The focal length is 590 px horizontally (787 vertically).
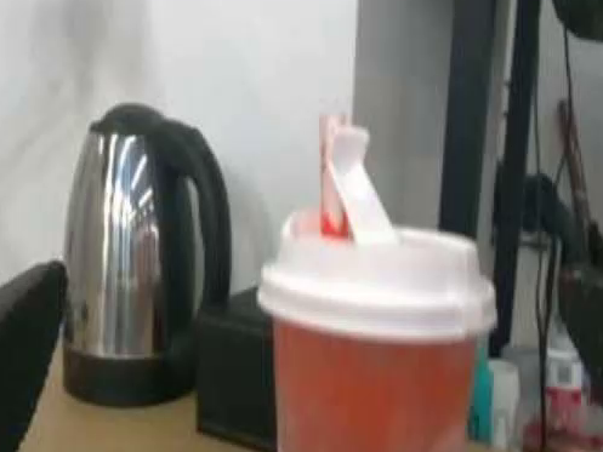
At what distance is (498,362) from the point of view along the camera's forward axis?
1087mm

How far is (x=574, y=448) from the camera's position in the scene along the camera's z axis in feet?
2.65

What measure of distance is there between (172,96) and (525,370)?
2.518 feet

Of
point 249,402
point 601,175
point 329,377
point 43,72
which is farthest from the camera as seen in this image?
point 601,175

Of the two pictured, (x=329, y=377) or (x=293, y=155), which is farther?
(x=293, y=155)

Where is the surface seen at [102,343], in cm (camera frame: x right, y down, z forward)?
(-21.0, 9.3, 60.5)

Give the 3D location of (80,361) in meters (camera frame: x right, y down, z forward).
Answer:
(-0.236, 0.109, 0.610)

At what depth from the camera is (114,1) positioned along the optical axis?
0.75m

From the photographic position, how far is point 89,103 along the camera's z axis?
2.578 feet

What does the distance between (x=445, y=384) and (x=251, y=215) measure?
51.1cm

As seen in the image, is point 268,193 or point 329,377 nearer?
point 329,377

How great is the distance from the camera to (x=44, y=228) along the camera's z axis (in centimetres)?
84.7

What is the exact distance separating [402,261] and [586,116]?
255.0 centimetres

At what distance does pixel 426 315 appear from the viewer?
0.18 m

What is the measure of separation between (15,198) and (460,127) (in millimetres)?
641

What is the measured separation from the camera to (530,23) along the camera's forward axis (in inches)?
44.78

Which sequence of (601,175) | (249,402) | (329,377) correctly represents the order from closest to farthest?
(329,377)
(249,402)
(601,175)

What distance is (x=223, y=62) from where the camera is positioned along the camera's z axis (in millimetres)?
685

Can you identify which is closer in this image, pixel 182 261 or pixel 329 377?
pixel 329 377

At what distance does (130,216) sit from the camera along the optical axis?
596mm

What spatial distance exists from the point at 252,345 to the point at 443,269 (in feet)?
1.18

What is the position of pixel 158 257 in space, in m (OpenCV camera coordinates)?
(-0.150, 0.025, 0.606)

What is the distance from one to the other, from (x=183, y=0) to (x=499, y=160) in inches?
28.23
